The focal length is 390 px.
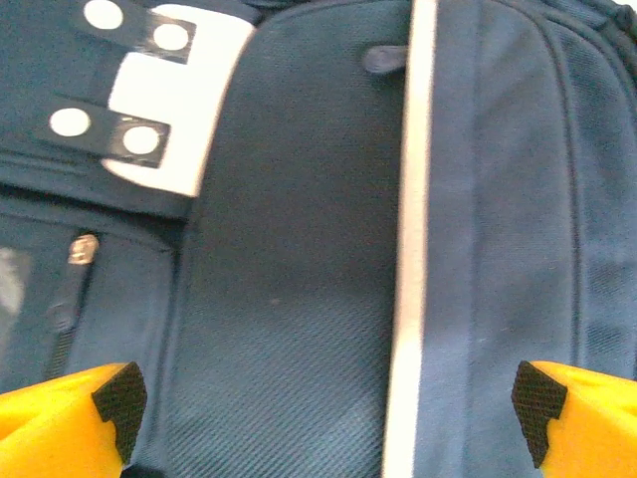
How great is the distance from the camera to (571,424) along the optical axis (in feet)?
0.241

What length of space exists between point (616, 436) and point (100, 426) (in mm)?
94

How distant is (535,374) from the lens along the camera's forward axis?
0.084m

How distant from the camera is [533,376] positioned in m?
0.085

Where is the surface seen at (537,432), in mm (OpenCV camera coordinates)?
(48, 43, 85)

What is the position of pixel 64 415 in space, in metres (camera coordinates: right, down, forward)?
(-0.046, 0.031, 0.068)

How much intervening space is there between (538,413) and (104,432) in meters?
0.093

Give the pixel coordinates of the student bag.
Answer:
(289, 299)

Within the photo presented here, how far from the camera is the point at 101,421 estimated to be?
7.8cm

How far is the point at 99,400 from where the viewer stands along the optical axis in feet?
0.253

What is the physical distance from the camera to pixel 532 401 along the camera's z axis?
8.6 centimetres

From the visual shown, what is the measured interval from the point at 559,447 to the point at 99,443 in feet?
0.304

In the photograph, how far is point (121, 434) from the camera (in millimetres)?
85

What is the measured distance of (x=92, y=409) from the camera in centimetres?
7.5
